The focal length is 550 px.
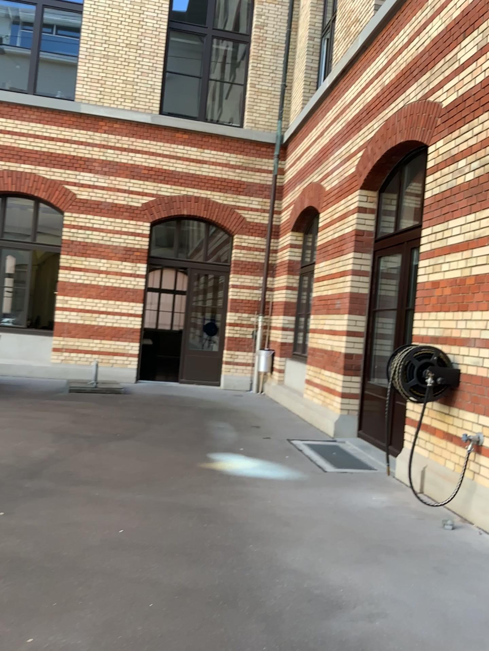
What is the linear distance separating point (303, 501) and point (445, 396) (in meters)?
1.47

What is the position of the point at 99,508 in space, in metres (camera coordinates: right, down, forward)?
(-1.00, 1.27, 3.74)

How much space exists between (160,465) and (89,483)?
77 cm

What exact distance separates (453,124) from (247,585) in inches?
159

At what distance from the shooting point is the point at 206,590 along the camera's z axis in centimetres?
273

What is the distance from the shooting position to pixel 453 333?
4504 millimetres

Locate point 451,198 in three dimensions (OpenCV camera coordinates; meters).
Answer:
(1.74, -1.06, 4.63)

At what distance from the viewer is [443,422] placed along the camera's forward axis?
4531mm

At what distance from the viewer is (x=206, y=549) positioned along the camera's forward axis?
126 inches

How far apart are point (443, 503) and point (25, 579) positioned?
3.03 meters

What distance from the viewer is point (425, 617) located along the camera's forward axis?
2.59 m

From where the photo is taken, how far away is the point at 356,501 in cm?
425

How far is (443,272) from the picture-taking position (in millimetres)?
4648

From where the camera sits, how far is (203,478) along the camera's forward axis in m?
4.61

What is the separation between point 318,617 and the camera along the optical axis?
8.35 ft

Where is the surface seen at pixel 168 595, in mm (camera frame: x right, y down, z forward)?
(-376, 1320, 2650)

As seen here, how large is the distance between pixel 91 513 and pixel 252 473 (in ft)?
5.39
